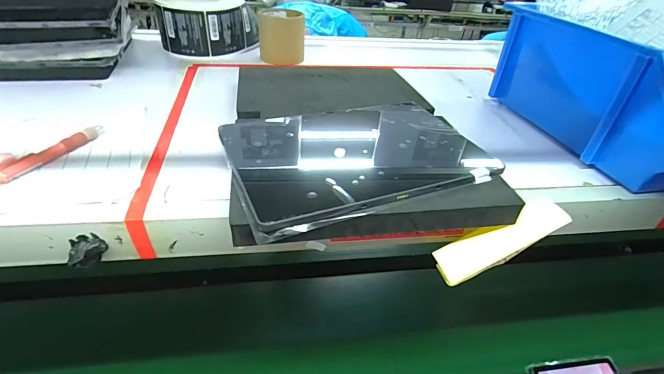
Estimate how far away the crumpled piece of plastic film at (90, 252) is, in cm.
32.1
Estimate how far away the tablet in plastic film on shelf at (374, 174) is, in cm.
38.0
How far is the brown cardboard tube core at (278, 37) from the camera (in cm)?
71.8
